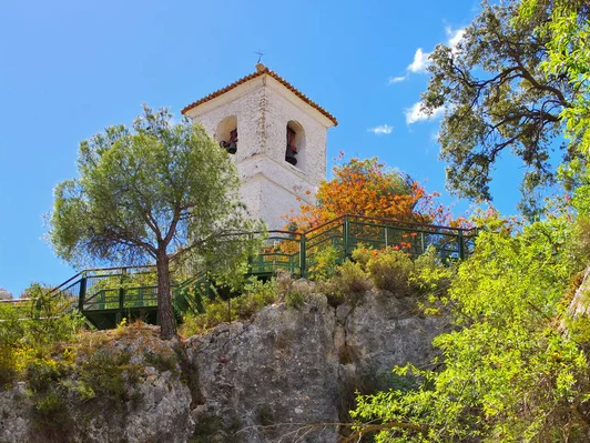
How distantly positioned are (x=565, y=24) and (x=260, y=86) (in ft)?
61.1

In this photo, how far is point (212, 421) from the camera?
11.8 m

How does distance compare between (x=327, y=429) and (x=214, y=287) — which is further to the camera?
(x=214, y=287)

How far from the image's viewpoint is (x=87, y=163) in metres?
14.2

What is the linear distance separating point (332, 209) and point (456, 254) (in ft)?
19.3

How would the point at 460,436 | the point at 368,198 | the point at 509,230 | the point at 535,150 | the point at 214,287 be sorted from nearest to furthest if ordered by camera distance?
the point at 460,436 < the point at 509,230 < the point at 214,287 < the point at 535,150 < the point at 368,198

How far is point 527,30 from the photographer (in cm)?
1642

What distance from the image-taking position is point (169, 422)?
37.3ft

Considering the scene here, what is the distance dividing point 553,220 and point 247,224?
21.0ft

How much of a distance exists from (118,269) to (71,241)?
123 cm

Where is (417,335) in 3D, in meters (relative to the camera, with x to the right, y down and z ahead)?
(2.16, 2.01, 13.17)

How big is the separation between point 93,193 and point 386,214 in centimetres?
933

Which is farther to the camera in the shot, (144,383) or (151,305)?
(151,305)

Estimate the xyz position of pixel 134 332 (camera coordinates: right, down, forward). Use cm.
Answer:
(-271, 188, 1272)

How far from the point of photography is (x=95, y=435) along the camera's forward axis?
1102cm

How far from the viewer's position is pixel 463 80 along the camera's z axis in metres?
17.4

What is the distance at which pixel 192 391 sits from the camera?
12.2 metres

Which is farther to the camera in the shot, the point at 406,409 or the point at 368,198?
the point at 368,198

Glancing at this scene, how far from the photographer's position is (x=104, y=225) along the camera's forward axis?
13.7m

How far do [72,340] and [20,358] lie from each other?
3.18 feet

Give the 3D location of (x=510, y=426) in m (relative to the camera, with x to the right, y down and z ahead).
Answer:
(2.08, 1.98, 7.20)

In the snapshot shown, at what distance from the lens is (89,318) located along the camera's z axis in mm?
15497

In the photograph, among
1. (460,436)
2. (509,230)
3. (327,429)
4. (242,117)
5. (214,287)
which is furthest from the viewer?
(242,117)
